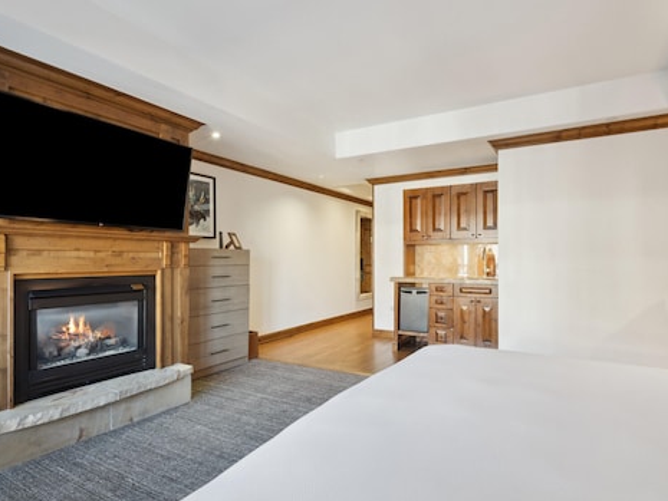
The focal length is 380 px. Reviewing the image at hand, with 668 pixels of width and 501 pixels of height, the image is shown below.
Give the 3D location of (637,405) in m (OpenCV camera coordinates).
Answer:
(1.00, 0.51, 1.12)

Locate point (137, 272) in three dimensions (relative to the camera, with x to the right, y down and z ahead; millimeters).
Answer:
(-1502, 174, 3218)

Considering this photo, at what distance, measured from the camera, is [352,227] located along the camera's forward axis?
7.48 meters

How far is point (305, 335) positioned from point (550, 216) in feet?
12.7

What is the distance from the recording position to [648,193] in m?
3.04

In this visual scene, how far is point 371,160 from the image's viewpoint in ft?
15.2

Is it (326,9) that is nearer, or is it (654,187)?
(326,9)

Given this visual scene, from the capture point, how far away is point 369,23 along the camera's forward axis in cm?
246

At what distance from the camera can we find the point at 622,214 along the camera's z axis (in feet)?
10.3

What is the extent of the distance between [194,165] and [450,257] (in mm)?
3505

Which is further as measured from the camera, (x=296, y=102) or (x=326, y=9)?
(x=296, y=102)

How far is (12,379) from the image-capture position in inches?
100

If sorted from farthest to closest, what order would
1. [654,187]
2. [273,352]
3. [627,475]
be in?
1. [273,352]
2. [654,187]
3. [627,475]

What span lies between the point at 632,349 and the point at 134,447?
3943 millimetres

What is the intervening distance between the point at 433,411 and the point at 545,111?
126 inches

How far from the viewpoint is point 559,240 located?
11.4 ft

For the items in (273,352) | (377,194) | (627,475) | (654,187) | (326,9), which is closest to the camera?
(627,475)

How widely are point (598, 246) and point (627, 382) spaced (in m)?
2.40

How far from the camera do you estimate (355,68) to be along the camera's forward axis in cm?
303

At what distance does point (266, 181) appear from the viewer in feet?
18.2

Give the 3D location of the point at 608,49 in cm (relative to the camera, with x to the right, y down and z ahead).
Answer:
(197, -144, 253)

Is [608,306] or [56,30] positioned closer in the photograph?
[56,30]

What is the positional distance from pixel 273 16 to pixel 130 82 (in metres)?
1.14
